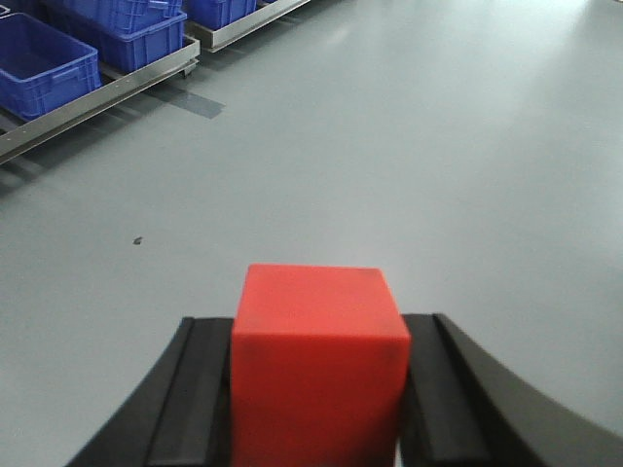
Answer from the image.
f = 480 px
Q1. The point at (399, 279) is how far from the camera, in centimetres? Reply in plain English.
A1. The point at (399, 279) lies at roughly 144.8 cm from the camera.

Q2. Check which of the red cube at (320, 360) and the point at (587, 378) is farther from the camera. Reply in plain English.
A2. Ranking the red cube at (320, 360) and the point at (587, 378) by depth, the farther comes out as the point at (587, 378).

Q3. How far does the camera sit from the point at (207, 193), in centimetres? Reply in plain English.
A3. The range from the camera to the point at (207, 193) is 172.4 cm.

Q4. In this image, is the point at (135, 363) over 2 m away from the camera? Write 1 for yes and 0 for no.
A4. 0

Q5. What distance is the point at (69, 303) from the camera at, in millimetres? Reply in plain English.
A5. In this image, the depth of the point at (69, 303) is roughly 1361 mm.

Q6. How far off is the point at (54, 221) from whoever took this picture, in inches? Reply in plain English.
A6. Along the camera's viewing axis, the point at (54, 221) is 63.1 in out.

